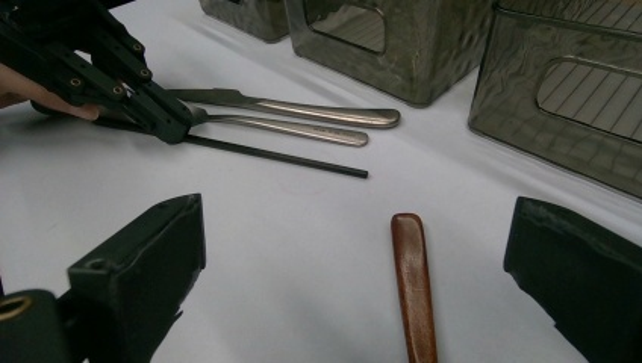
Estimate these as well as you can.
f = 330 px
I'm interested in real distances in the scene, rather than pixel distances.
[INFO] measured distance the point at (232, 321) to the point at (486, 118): 0.182 m.
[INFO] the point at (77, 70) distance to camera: 0.204 m.
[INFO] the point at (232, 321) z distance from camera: 0.151 m.
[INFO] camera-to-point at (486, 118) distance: 0.200 m.
